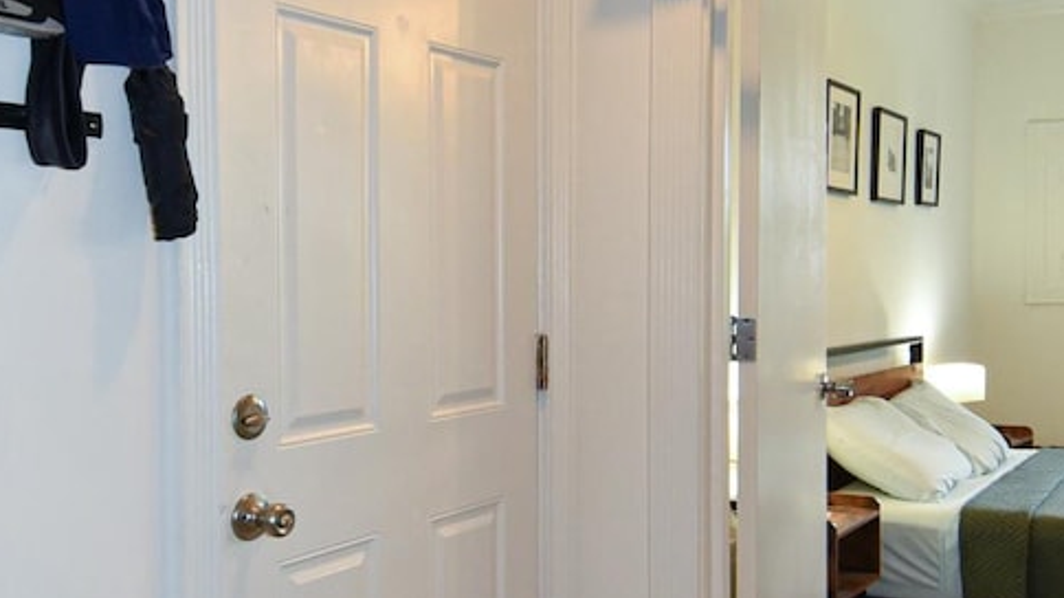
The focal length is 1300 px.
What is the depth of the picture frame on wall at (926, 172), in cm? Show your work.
Opposite edges: (929, 130), (927, 208)
True size: about 37.2 cm
Size in the image = sqrt((929 - 927)^2 + (208 - 130)^2) = 78 px
Depth = focal length * true size / size in the image = 1300 * 37.2 / 78 = 620.0 cm
